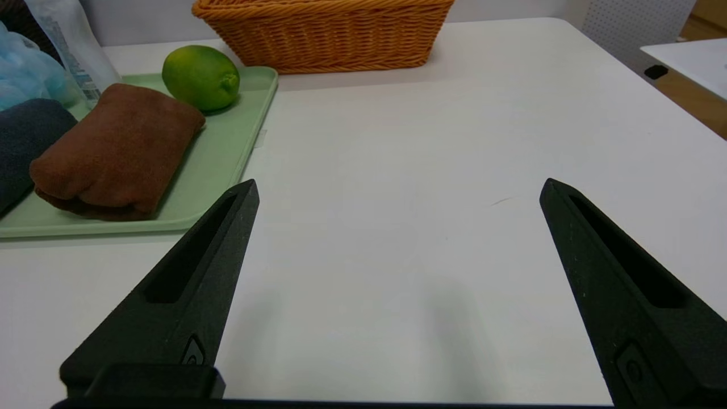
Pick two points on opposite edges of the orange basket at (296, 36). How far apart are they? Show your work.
Physical size ~ 24.4 cm
Opposite edges: (220, 36), (435, 36)
Apparent size = 435 - 220 = 215 px
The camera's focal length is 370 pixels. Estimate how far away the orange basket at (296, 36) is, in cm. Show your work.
Depth = focal length * physical size / apparent size = 370 * 24.4 / 215 = 42.0 cm
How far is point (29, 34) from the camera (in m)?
0.442
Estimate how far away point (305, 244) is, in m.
0.237
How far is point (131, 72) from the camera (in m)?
0.498
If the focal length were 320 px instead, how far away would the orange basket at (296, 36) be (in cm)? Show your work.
Depth = focal length * physical size / apparent size = 320 * 24.4 / 215 = 36.3 cm
